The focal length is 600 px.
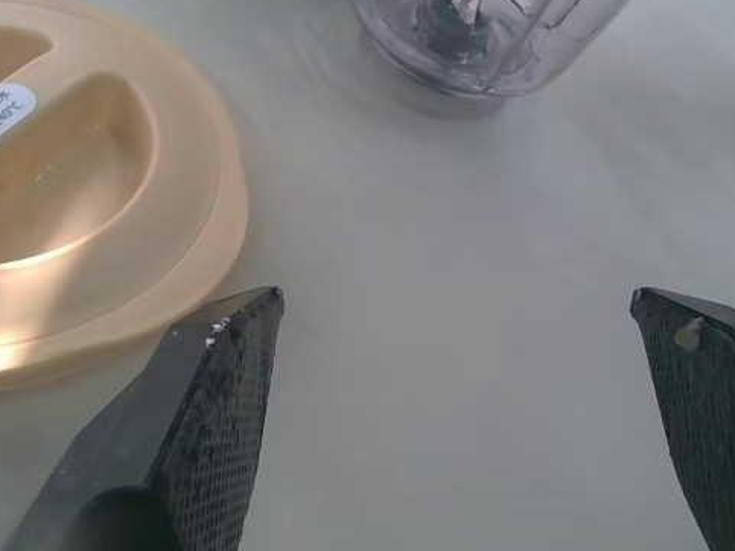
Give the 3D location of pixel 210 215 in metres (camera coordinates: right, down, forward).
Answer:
(-0.044, -0.017, 0.170)

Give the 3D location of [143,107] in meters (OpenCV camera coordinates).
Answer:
(-0.065, -0.049, 0.176)

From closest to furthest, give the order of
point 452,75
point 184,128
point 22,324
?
point 22,324, point 184,128, point 452,75

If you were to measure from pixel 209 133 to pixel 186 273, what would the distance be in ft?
0.16

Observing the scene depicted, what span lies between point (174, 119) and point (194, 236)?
4.0cm

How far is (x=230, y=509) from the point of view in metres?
0.07

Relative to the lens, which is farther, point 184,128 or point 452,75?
point 452,75

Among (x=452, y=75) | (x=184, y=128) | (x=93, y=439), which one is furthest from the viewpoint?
(x=452, y=75)

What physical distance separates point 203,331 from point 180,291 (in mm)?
87

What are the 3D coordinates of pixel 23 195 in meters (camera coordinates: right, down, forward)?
(-0.093, -0.022, 0.165)

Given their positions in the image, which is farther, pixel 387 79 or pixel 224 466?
pixel 387 79

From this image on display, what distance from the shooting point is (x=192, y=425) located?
0.06 metres

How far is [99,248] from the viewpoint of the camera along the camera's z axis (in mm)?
152

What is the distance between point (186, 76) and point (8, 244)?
0.07 metres

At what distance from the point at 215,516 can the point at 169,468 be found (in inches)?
0.51

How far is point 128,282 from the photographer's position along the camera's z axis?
15.2cm

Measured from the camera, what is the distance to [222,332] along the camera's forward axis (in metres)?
0.07

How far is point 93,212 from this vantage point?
0.17 meters

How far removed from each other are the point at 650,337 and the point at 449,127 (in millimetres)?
171

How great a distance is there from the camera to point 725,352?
0.07 meters

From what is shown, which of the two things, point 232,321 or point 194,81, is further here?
point 194,81

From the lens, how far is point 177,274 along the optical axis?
6.23 inches

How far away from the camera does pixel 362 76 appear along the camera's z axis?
0.25m
